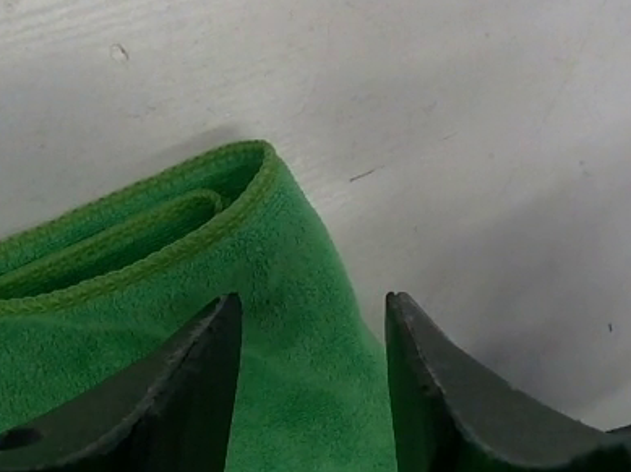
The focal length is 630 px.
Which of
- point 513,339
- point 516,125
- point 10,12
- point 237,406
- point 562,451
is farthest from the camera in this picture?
point 513,339

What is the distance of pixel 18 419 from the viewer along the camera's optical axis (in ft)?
0.577

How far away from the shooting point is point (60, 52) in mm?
166

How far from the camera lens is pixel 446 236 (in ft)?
0.744

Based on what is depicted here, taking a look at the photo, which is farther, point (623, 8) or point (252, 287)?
point (623, 8)

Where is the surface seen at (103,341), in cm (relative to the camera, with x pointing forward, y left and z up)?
(17.6, 5.7, -2.8)

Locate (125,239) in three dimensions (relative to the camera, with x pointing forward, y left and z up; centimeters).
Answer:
(17.7, 5.2, -0.1)

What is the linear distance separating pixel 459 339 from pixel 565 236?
6.1cm

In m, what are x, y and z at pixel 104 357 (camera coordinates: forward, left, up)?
(0.178, 0.057, -0.033)

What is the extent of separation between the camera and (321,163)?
20.2 centimetres

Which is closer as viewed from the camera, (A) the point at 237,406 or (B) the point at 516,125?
(A) the point at 237,406

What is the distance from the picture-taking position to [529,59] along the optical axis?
0.731ft

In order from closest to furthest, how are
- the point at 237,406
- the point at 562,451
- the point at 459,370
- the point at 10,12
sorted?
the point at 562,451, the point at 459,370, the point at 10,12, the point at 237,406

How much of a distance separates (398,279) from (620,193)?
0.356 ft

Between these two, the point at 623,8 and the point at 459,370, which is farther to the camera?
the point at 623,8

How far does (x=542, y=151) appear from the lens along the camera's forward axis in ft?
0.772

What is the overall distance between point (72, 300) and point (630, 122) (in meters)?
0.218

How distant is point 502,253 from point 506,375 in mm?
52

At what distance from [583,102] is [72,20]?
0.183 m

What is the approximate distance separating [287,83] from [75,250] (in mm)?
77

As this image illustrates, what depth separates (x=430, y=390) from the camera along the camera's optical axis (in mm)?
89

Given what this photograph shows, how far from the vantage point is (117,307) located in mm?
171

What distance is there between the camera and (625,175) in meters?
0.255
